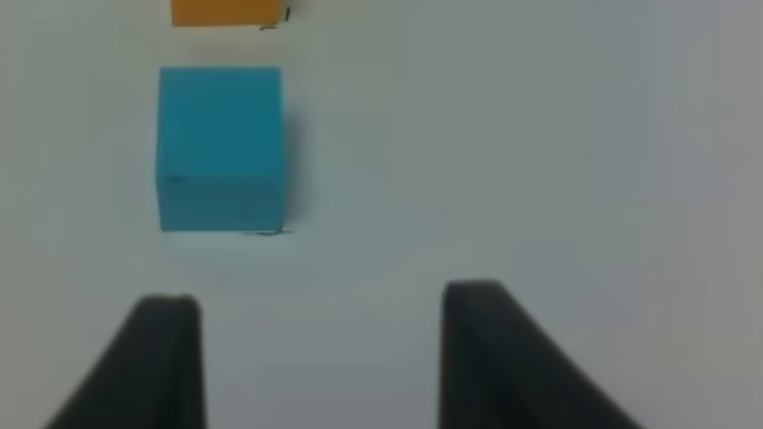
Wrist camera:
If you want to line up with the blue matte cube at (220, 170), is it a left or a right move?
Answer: left
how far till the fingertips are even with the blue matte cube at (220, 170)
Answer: 220 mm
